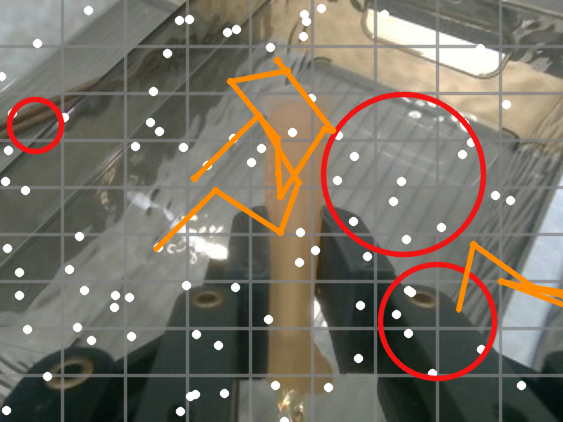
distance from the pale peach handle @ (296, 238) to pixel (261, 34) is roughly 0.16m
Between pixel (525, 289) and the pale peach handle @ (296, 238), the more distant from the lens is pixel (525, 289).
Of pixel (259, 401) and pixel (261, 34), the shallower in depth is pixel (259, 401).
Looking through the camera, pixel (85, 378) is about 0.05m away.
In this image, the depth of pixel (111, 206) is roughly 0.17m.
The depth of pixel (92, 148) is 0.18m.
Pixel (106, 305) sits 0.20m from the camera.
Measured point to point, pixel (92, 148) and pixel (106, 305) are 0.08m apart.
